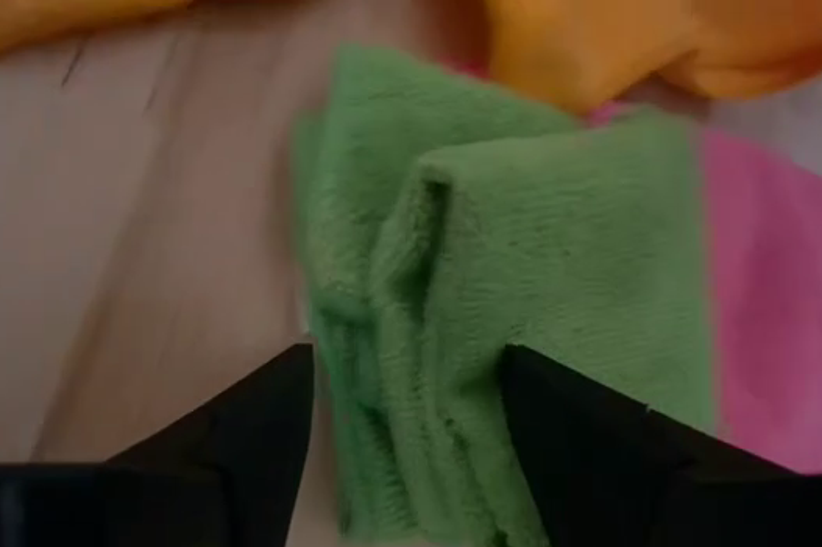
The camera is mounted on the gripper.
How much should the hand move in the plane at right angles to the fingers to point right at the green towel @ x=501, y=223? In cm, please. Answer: 1.5 cm right and 3.3 cm up should do it.
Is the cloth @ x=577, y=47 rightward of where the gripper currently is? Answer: yes
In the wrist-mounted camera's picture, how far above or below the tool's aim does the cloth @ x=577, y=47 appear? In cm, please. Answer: Roughly 7.1 cm up.
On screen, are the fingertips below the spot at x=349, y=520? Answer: No.
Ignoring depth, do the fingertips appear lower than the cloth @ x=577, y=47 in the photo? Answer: Yes.
